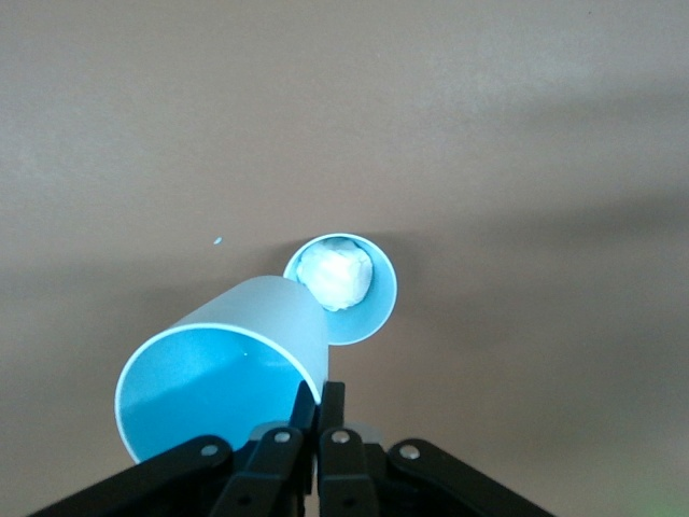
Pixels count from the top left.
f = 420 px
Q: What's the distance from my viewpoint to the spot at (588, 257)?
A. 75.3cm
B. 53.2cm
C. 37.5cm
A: C
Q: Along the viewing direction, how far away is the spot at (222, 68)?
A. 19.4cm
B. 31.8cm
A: B
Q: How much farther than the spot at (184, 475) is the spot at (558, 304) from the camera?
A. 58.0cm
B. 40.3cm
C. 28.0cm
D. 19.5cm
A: C
